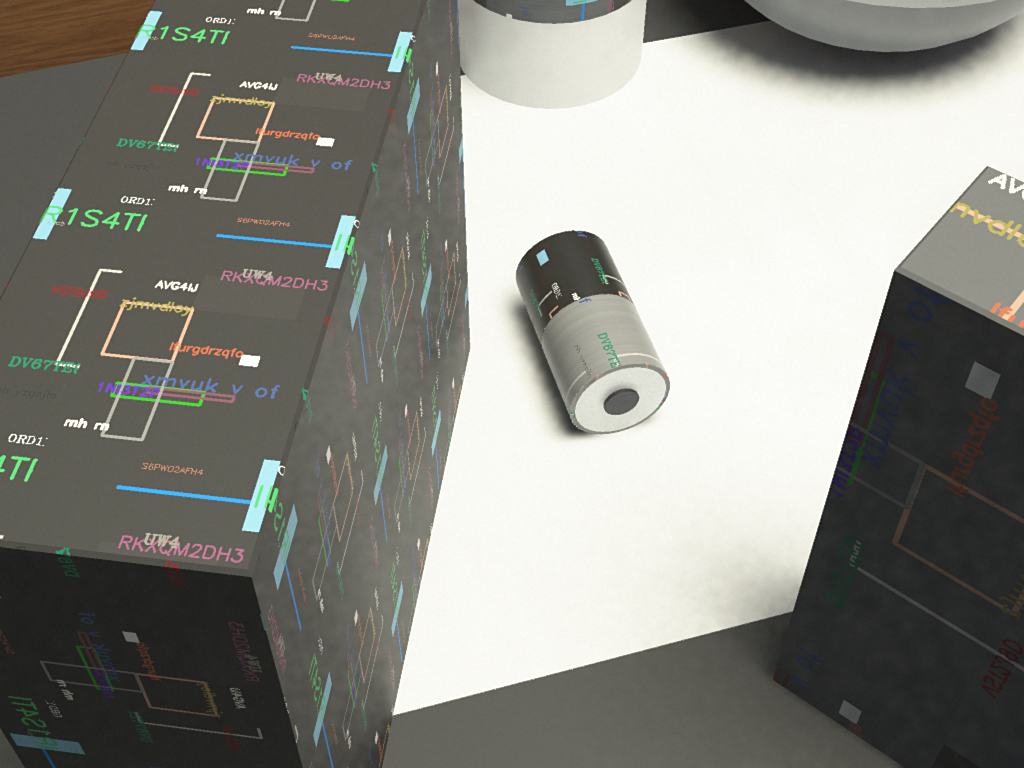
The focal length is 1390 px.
(1) Let me know the depth of the battery at 591,333.
Solution: Estimated at 427 mm.
(2) How far back from the lens is pixel 918,420?
Solution: It's 283 mm away.
(3) In this image, which is closer: pixel 426,320 or pixel 122,514?
Solution: Pixel 122,514 is closer to the camera.
